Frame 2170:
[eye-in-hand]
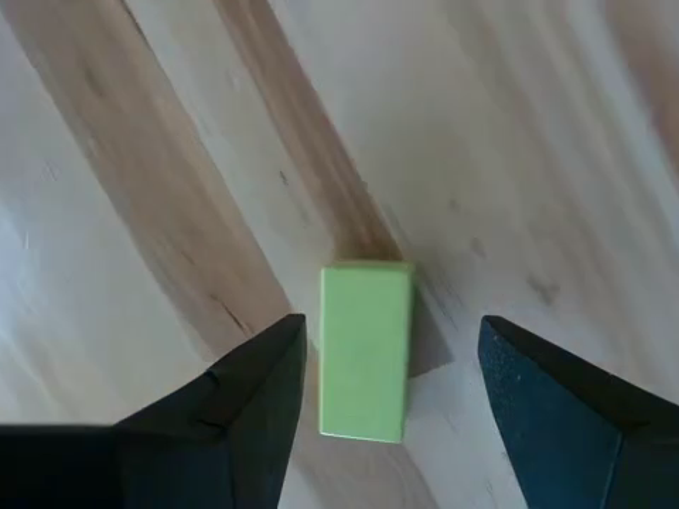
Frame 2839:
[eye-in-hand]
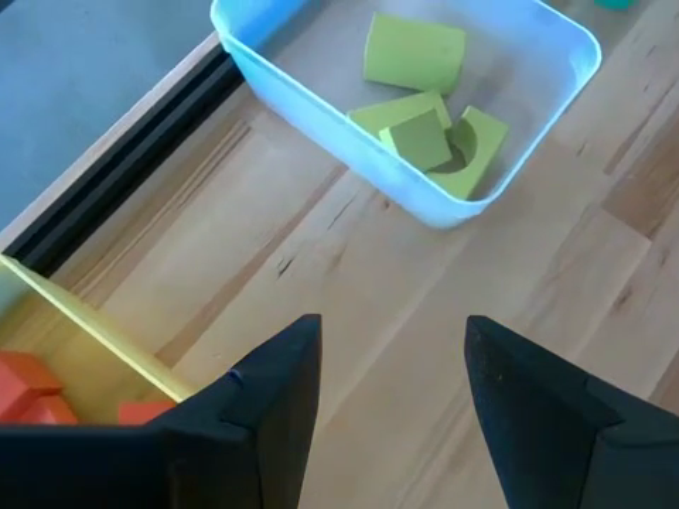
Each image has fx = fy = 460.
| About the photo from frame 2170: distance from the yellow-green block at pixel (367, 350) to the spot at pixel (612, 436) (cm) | 9.6 |
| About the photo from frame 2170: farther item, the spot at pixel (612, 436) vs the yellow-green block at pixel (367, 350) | yellow-green block at pixel (367, 350) |
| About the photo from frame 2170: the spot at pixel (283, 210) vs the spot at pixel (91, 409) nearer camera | spot at pixel (283, 210) |
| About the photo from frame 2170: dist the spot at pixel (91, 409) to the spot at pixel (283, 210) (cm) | 11.9 |
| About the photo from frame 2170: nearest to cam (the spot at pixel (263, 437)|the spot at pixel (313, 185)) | spot at pixel (263, 437) |
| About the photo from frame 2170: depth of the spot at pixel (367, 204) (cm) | 15.7 |
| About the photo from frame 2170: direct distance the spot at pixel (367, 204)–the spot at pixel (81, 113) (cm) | 11.1 |
